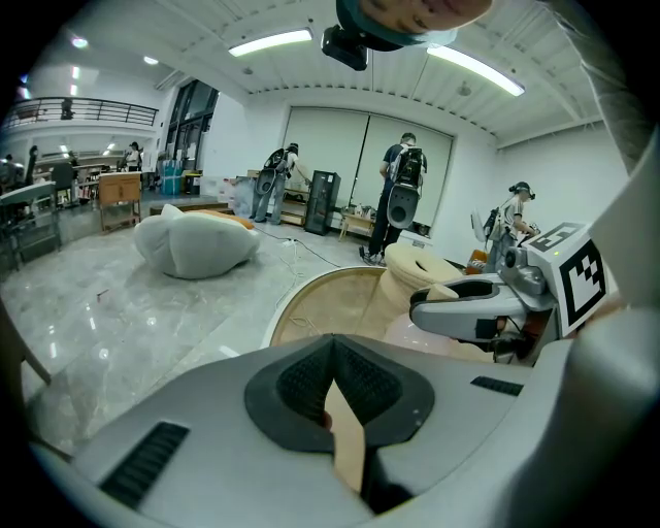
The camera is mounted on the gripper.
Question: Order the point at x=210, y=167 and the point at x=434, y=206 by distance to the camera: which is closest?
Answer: The point at x=434, y=206

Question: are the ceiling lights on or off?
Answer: switched on

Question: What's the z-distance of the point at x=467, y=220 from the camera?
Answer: Approximately 2.49 metres

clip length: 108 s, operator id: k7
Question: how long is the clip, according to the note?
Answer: 108 s

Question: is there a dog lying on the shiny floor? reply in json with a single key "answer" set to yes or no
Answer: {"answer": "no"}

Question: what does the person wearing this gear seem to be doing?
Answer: they seem to be using hand-held grippers to handle things at a round table.

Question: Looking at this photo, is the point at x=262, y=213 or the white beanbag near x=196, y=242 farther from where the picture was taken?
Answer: The point at x=262, y=213

